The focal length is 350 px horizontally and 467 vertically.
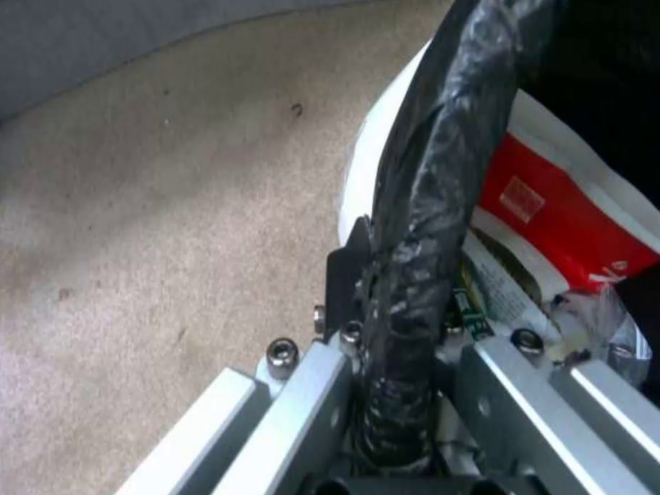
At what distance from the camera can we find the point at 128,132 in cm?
51.8

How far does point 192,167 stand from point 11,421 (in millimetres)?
321

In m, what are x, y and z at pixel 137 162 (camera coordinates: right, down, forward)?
(-0.277, -0.091, 0.501)

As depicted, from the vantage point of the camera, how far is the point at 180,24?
0.528m

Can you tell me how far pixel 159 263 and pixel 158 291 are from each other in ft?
0.094

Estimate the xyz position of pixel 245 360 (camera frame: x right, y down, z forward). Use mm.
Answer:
(-100, 99, 410)

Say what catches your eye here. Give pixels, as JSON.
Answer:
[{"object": "small plastic bottle", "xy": [604, 323]}, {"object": "red-white packet", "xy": [555, 214]}]

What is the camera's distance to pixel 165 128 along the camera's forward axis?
1.673ft

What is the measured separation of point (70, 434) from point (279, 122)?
387 millimetres

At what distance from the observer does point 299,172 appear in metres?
0.460

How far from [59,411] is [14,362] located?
0.089 metres

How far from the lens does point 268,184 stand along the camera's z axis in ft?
1.516

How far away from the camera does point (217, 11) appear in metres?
0.522

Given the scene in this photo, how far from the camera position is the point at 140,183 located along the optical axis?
19.29 inches

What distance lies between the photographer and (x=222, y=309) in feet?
1.397
